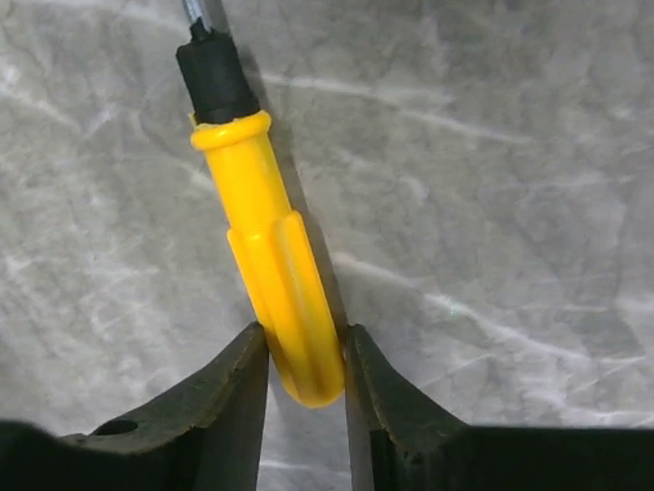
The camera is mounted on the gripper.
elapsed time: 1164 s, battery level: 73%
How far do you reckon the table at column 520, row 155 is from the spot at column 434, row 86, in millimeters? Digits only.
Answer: 28
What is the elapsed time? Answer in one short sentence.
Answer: The elapsed time is 1164 s.
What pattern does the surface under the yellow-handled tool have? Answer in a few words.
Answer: Marble-like, with pale veins
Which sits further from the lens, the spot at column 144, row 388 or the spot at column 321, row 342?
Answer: spot at column 144, row 388
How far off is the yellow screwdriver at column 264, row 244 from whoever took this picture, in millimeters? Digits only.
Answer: 123
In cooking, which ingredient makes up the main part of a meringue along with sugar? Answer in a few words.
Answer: Whipped egg whites
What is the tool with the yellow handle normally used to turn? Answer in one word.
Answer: Screws
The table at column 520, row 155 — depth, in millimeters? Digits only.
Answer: 129
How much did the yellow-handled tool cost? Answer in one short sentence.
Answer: I can't tell its price from the photo.
